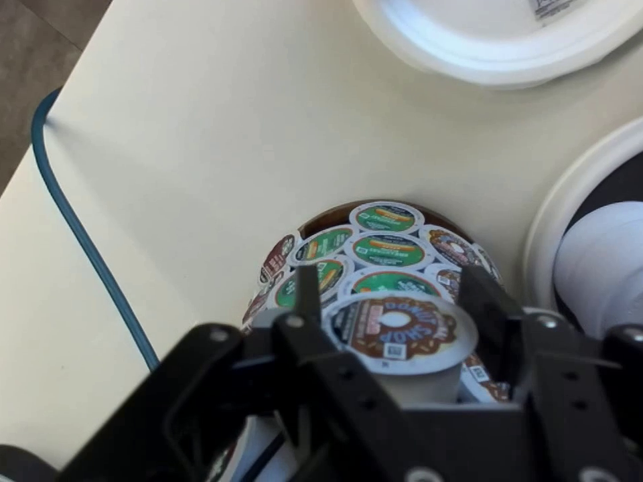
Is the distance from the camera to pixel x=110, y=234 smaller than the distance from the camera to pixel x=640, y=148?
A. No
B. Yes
A
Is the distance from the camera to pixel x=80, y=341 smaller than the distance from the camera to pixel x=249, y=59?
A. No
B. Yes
A
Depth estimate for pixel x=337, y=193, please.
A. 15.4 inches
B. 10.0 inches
A
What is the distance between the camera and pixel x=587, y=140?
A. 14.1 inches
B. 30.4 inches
A
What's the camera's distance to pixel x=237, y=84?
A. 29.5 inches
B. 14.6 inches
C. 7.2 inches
B
